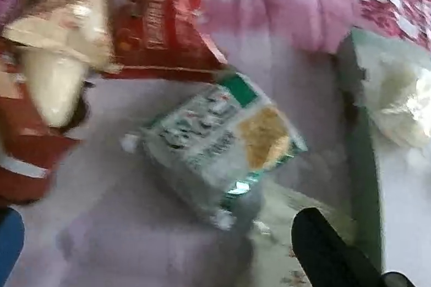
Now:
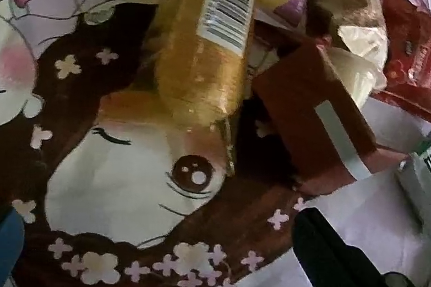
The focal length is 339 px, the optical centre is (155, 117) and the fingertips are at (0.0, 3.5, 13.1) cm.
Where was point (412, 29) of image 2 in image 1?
out of view
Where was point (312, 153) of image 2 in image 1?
out of view
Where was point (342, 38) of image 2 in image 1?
[9, 35]
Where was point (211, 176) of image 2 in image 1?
out of view
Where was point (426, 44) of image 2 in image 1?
out of view
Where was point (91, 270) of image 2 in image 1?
out of view
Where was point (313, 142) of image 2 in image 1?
out of view
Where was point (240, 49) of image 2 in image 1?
out of view
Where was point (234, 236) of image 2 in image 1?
out of view
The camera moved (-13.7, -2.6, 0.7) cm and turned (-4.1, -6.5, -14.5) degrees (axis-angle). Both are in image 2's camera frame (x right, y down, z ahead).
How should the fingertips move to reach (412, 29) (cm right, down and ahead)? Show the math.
In image 1: out of view, so can't triangulate
Estimated depth ~ 17.3 cm
Right of the camera ~ 17.2 cm
Down from the camera ~ -5.9 cm
Offset = (right, down, depth) - fingertips = (17.2, -5.9, 17.3) - (0.0, 3.5, 13.1) = (17.2, -9.4, 4.2) cm
Between the fingers? no
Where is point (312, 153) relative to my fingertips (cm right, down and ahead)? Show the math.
In image 1: out of view, so can't triangulate
Estimated depth ~ 14.4 cm
Right of the camera ~ 7.2 cm
Down from the camera ~ 1.7 cm
Offset = (right, down, depth) - fingertips = (7.2, 1.7, 14.4) - (0.0, 3.5, 13.1) = (7.2, -1.8, 1.3) cm
Between the fingers? no
